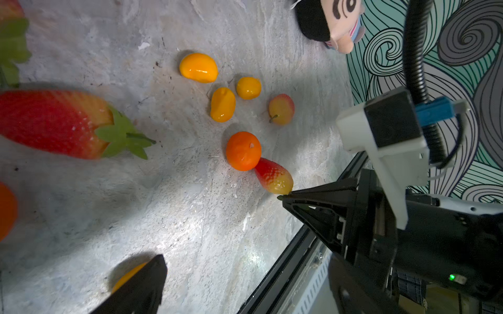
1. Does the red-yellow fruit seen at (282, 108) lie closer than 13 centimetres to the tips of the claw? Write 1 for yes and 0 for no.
0
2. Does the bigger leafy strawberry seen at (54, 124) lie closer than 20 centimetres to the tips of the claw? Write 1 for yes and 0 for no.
1
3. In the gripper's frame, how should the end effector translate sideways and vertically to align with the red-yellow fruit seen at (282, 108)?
4.8 centimetres right, then 3.8 centimetres up
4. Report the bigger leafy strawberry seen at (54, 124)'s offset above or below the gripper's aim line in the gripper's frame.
6.0 centimetres up
